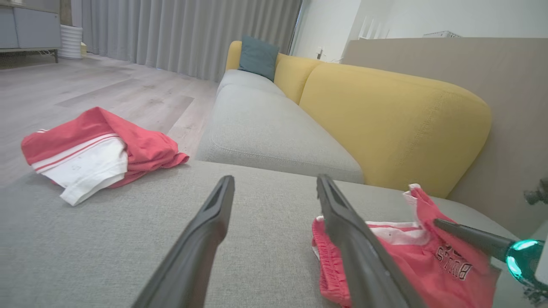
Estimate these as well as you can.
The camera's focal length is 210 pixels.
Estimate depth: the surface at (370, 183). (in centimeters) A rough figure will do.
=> 76 cm.
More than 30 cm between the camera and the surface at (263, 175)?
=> yes
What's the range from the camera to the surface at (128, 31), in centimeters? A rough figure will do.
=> 293 cm from the camera.
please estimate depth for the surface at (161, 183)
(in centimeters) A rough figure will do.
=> Somewhere near 32 cm.
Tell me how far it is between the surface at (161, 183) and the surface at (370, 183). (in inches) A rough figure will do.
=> roughly 27 in
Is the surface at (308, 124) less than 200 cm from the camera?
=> yes
